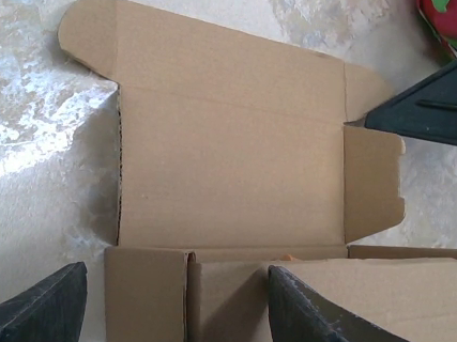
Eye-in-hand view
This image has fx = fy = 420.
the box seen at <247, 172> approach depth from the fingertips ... 0.112 meters
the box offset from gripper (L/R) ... Right by 0.040 meters
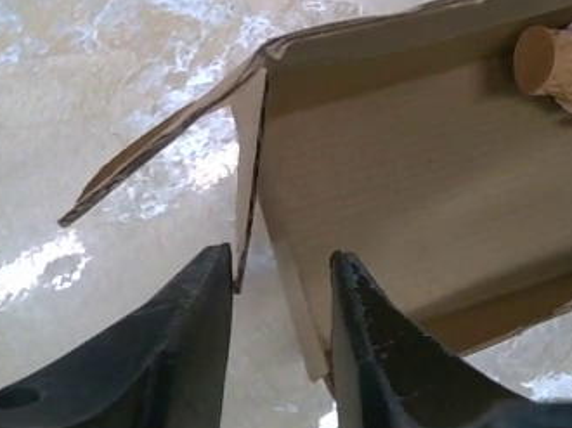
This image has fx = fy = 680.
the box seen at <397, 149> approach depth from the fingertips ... 0.091 meters
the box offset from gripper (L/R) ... Right by 0.039 meters
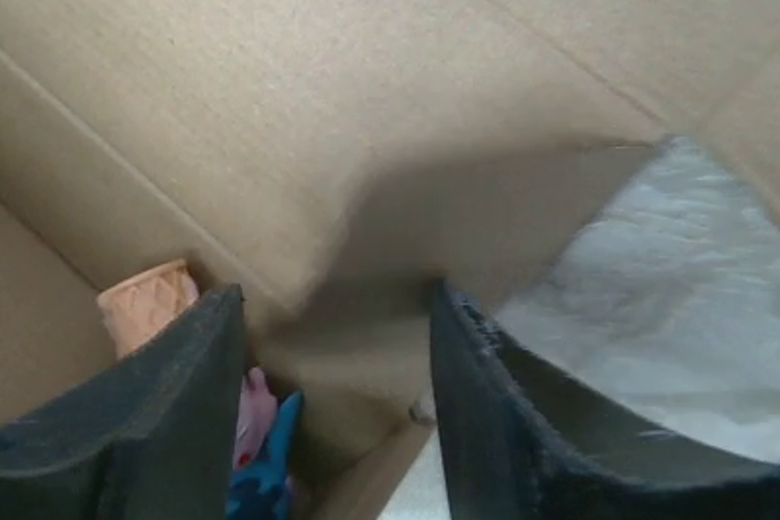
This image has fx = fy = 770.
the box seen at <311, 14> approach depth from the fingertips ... 0.049 meters
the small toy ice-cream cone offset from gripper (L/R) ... Left by 0.048 meters
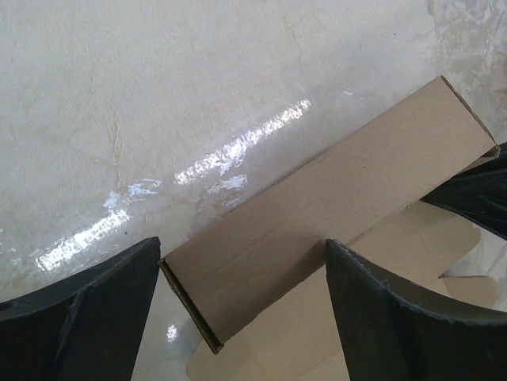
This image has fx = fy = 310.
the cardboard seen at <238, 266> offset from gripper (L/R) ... Left by 0.001 meters
